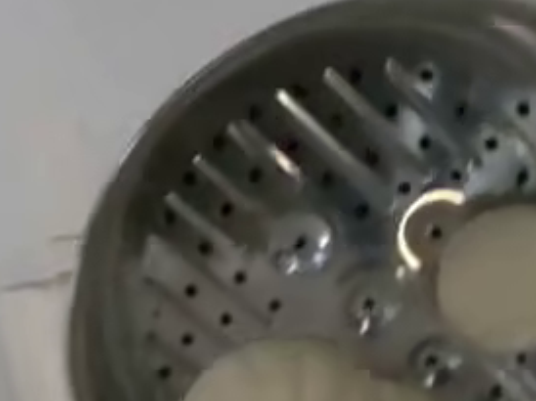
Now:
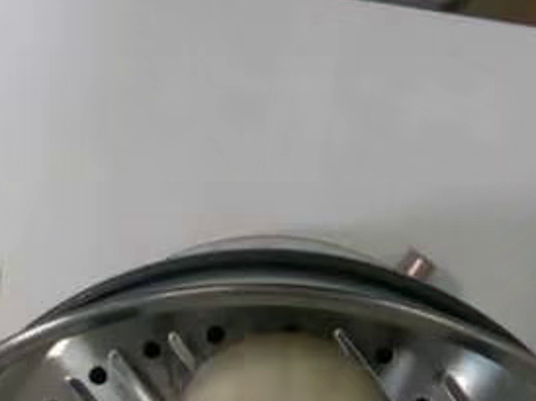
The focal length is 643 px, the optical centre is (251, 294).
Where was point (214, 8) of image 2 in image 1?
out of view
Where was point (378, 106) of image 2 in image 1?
out of view
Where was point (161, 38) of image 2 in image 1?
out of view
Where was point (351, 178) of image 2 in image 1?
out of view
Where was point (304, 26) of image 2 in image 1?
out of view
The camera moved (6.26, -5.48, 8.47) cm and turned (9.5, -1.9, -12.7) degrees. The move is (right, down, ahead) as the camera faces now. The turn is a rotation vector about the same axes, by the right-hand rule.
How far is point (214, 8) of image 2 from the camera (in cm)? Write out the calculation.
In image 1: out of view, so can't triangulate
Estimated depth ≈ 36.2 cm
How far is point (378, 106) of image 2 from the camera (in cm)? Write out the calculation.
In image 1: out of view, so can't triangulate
Estimated depth ≈ 36.8 cm
